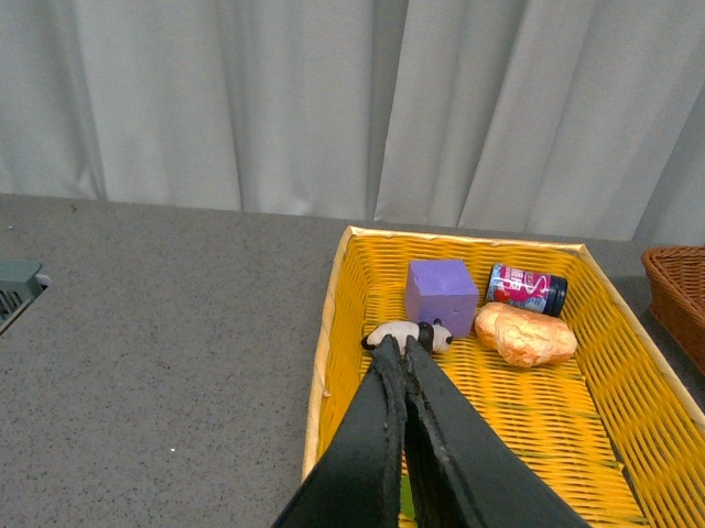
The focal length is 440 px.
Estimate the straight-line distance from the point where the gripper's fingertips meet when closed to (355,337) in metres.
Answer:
0.336

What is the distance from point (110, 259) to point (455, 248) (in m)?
0.425

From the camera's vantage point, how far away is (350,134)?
0.574 metres

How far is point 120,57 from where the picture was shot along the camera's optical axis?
0.536m

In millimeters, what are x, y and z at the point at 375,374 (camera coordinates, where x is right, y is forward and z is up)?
(4, 83, -19)

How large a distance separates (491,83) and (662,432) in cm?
41.9

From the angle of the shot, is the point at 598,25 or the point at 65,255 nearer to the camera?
the point at 598,25

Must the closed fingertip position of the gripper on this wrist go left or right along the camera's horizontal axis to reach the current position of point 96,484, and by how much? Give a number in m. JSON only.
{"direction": "left", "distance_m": 0.201}

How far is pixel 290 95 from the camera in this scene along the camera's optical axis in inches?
21.86

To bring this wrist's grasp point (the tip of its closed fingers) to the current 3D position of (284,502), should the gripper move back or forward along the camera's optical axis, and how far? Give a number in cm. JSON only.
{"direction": "forward", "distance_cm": 22.0}

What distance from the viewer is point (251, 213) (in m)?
0.655

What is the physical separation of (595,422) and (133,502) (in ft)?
1.259

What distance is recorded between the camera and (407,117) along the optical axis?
1.789 feet

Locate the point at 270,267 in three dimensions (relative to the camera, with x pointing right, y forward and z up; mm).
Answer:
(-102, 550, 4)

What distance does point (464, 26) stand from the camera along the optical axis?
50.4 centimetres

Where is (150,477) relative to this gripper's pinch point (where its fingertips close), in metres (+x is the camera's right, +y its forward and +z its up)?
(-0.164, 0.229, -0.139)

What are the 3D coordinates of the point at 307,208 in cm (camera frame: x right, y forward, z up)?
(-6.5, 65.3, 9.3)

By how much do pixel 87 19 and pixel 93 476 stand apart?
50.3cm

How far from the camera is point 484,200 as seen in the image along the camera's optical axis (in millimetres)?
624

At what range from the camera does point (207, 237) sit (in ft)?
1.958

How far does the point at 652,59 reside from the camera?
51.3 cm

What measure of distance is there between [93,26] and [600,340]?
0.666m

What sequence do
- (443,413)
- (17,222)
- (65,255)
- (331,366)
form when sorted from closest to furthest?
1. (443,413)
2. (331,366)
3. (65,255)
4. (17,222)

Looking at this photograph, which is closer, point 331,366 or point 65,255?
point 331,366

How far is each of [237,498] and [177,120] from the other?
470mm

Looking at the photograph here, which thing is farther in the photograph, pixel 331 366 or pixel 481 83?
pixel 481 83

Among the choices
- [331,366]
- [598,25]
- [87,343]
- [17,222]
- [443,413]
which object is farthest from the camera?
[17,222]
